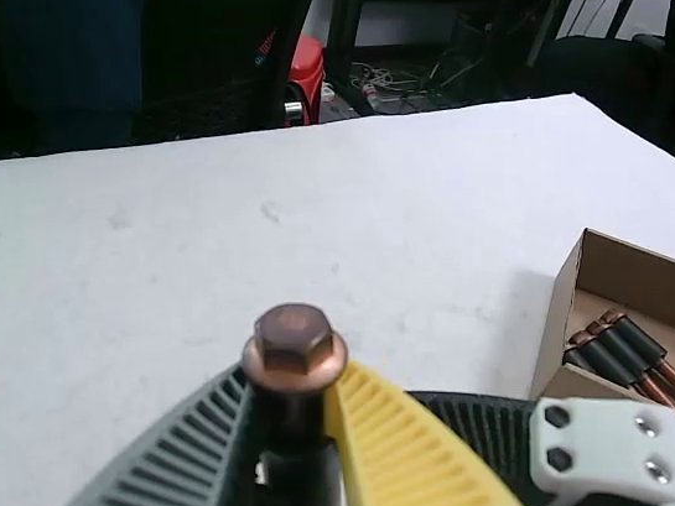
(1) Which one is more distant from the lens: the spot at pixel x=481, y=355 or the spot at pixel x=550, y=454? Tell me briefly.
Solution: The more distant is the spot at pixel x=481, y=355.
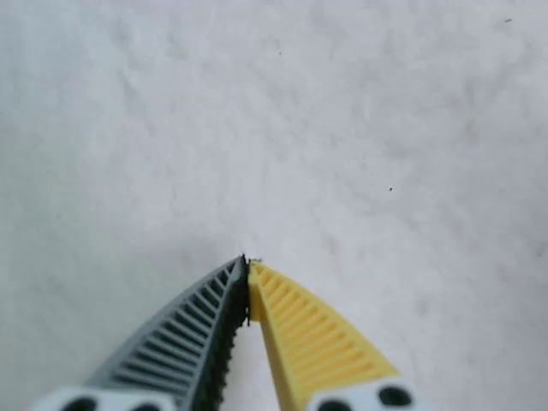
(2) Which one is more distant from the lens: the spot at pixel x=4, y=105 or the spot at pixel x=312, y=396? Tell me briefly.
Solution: The more distant is the spot at pixel x=4, y=105.
